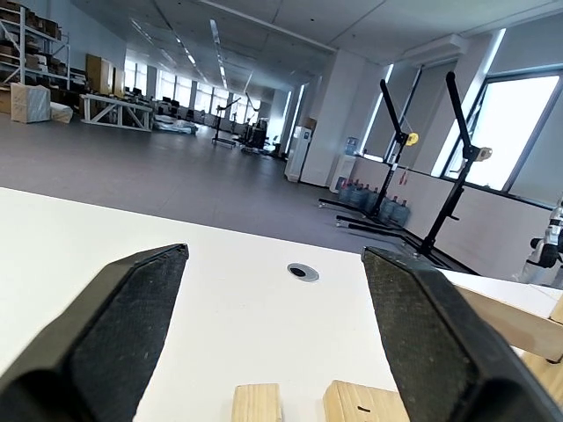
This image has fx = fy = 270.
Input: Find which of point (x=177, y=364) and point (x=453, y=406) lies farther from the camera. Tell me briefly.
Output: point (x=177, y=364)
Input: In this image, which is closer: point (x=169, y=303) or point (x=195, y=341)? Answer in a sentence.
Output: That would be point (x=169, y=303).
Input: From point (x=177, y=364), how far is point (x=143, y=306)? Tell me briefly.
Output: 198 millimetres or so.
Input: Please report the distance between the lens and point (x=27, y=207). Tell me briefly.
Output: Roughly 407 millimetres from the viewpoint.
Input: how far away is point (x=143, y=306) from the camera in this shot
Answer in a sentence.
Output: I'd say 71 millimetres.
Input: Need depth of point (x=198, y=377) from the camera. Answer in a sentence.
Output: I'd say 229 millimetres.
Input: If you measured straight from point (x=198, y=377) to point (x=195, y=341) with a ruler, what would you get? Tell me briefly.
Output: Straight line: 40 millimetres.
